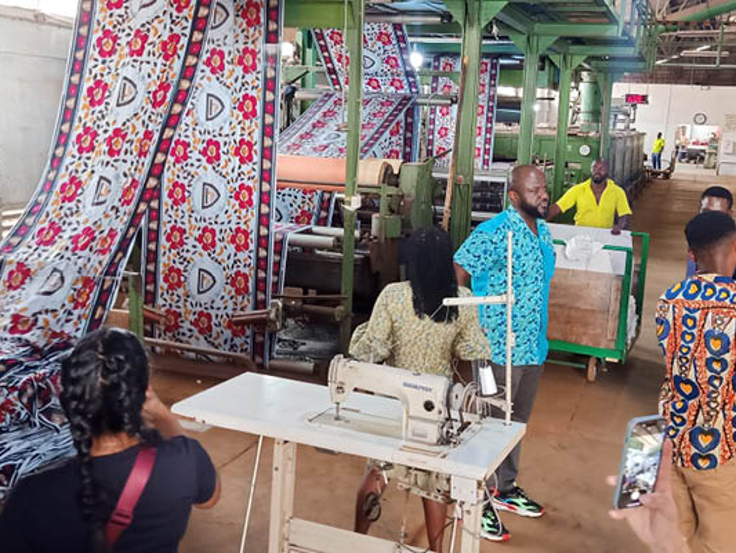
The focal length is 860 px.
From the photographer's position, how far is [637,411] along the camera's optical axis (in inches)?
212

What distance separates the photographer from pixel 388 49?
26.3ft

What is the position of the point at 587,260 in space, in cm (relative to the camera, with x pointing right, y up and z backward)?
(144, 10, -555)

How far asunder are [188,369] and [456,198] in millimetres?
2453

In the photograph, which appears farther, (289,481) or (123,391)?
(289,481)

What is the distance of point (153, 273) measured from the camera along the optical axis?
18.8 feet

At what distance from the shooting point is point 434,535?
10.3ft

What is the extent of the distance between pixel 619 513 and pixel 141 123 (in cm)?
359

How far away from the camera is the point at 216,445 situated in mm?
4579

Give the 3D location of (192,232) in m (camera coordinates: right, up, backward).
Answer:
(-1.14, 0.28, -5.67)

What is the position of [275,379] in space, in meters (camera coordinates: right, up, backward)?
(-0.34, -0.38, -3.22)

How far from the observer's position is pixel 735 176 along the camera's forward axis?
2776cm

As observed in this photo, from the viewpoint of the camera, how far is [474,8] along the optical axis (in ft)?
20.8

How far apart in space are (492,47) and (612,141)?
395cm

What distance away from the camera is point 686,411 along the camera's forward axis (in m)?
2.58

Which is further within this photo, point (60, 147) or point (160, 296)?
point (160, 296)

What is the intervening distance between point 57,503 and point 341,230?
4819 millimetres

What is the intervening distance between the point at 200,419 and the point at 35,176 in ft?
18.3

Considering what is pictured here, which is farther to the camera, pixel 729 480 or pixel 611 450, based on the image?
pixel 611 450

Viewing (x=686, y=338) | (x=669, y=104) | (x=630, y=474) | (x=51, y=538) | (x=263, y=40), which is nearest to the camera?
(x=51, y=538)

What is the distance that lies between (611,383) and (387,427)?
11.6ft

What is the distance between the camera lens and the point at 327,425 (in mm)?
2724

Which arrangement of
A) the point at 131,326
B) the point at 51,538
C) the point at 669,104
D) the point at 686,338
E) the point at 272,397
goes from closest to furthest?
the point at 51,538
the point at 686,338
the point at 272,397
the point at 131,326
the point at 669,104
